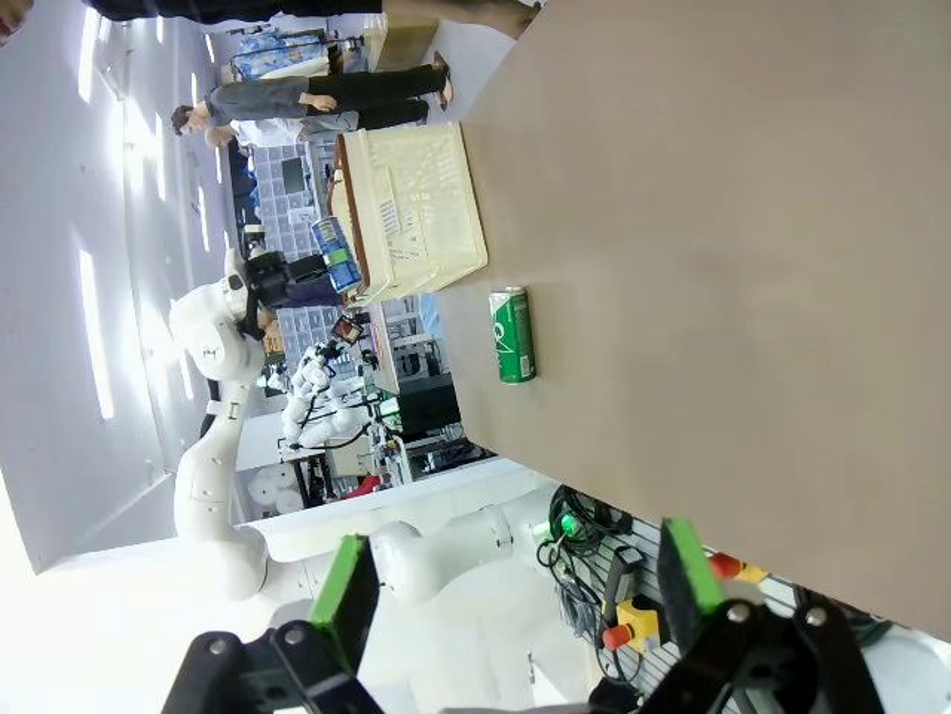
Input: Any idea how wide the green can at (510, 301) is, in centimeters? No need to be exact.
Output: The green can at (510, 301) is approximately 5 cm in width.
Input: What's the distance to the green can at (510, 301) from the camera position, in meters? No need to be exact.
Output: The z-distance from the camera to the green can at (510, 301) is 0.71 m.
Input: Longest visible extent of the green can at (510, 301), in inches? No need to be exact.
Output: The overall length of the green can at (510, 301) works out to 5 in.
